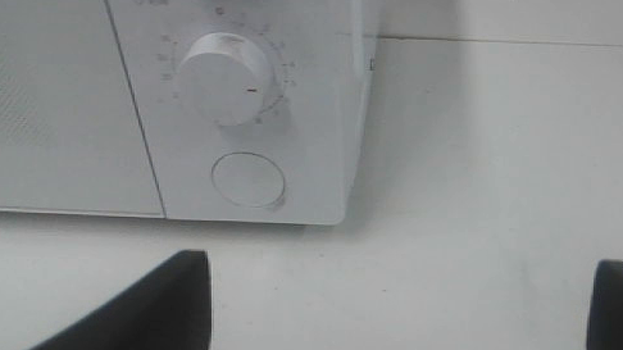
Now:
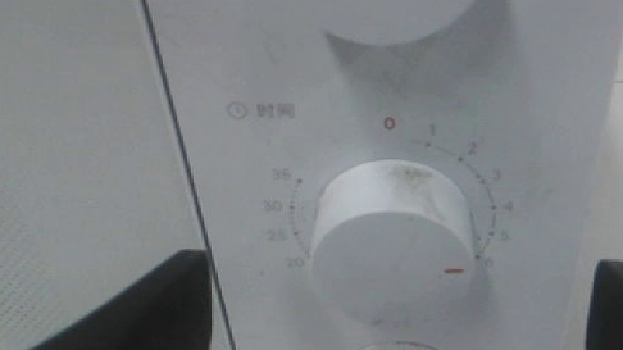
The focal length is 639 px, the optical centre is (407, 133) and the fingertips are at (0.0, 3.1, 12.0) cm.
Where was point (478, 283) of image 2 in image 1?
[283, 114]
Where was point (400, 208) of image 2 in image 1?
[218, 52]
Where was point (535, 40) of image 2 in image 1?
out of view
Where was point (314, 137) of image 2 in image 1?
[180, 17]
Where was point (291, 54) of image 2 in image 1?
out of view
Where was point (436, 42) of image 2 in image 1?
out of view
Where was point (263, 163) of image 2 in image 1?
[155, 31]
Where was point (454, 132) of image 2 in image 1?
[255, 18]
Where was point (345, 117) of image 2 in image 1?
[195, 6]
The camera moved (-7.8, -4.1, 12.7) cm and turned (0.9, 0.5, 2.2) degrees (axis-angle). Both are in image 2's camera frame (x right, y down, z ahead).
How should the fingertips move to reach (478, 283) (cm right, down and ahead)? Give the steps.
In image 1: (283, 114)
Lens distortion: small
Corrected for the turn = (283, 114) rotated by (-0.9, -0.5, -2.2) degrees = (277, 129)
Disparity in x = 277 - 478 = -201 px
Pixels from centre = 277 - 407 = -130 px
Depth = (focal length × move right - pixels from centre × move ahead) / disparity = (639 × (-7.8) - (-130) × 12.7) / (-201) = (-4984.2 - (-1651)) / (-201) = -3333.2 / (-201) = 16.6 cm
Right of the camera = (x - centre x) × depth / focal length = (478 - 407) × 16.6 / 639 = 1.8 cm
Down from the camera = (y - centre y) × depth / focal length = (283 - 133) × 16.6 / 639 = 3.9 cm
Offset = (right, down, depth) - fingertips = (1.8, 3.9, 16.6) - (0.0, 3.1, 12.0) = (1.8, 0.8, 4.6) cm
Between the fingers? no
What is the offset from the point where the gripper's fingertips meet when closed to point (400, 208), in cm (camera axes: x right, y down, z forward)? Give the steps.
In image 1: (218, 52)
Lens distortion: small
Corrected for the turn = (218, 52) rotated by (-0.9, -0.5, -2.2) degrees = (209, 69)
Disparity in x = 209 - 400 = -191 px
Pixels from centre = 209 - 407 = -198 px
Depth = (focal length × move right - pixels from centre × move ahead) / disparity = (639 × (-7.8) - (-198) × 12.7) / (-191) = (-4984.2 - (-2514.6)) / (-191) = -2469.6 / (-191) = 12.9 cm
Right of the camera = (x - centre x) × depth / focal length = (400 - 407) × 12.9 / 639 = -0.1 cm
Down from the camera = (y - centre y) × depth / focal length = (208 - 133) × 12.9 / 639 = 1.5 cm
Offset = (right, down, depth) - fingertips = (-0.1, 1.5, 12.9) - (0.0, 3.1, 12.0) = (-0.1, -1.6, 0.9) cm
Between the fingers? maybe
